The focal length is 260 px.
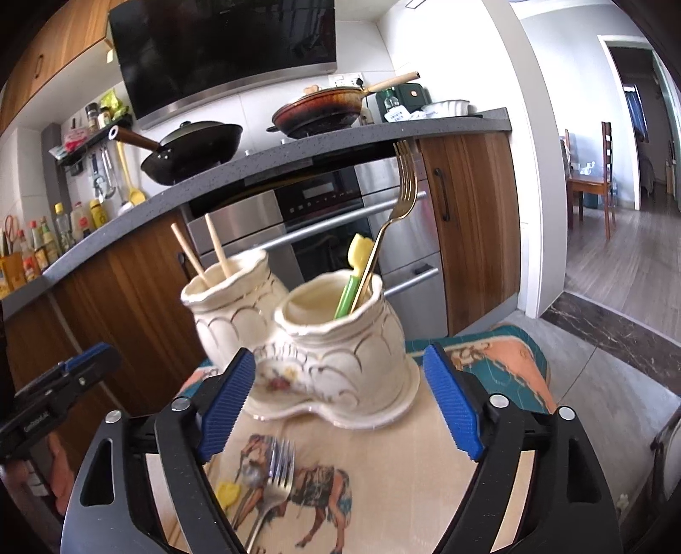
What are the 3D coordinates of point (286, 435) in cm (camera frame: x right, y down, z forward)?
(-5.1, 14.4, 21.3)

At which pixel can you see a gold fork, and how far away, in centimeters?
[394,216], 18.4 centimeters

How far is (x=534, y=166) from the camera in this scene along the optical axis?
2.129ft

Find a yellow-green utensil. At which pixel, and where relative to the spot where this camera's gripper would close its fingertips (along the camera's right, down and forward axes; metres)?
[356,273], offset (0.011, -0.043, 0.073)

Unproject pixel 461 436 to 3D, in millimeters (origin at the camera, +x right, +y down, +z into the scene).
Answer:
(39, 51, 69)

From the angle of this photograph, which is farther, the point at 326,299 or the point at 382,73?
the point at 382,73

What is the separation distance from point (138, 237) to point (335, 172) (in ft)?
1.519

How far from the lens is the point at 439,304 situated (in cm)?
77.9

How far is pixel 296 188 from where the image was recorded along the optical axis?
537 millimetres

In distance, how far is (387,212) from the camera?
0.619 m

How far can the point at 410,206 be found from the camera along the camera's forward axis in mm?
177

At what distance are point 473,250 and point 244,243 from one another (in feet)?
2.225

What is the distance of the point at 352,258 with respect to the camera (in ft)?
0.649

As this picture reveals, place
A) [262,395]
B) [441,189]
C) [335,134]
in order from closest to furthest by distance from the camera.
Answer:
[262,395] → [335,134] → [441,189]

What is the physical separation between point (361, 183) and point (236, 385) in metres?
0.565

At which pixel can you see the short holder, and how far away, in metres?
[341,341], 0.159 metres

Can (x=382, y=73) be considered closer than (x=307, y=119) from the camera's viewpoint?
No

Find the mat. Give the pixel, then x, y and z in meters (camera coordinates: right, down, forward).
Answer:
[383,490], at (0.031, 0.151, 0.143)

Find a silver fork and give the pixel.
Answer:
[273,482]

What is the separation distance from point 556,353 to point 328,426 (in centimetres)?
95.4

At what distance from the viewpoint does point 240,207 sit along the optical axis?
506 mm

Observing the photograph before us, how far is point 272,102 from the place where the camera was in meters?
0.909

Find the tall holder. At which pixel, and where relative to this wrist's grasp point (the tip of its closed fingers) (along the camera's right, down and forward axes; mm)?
[236, 307], offset (-76, -18, 49)
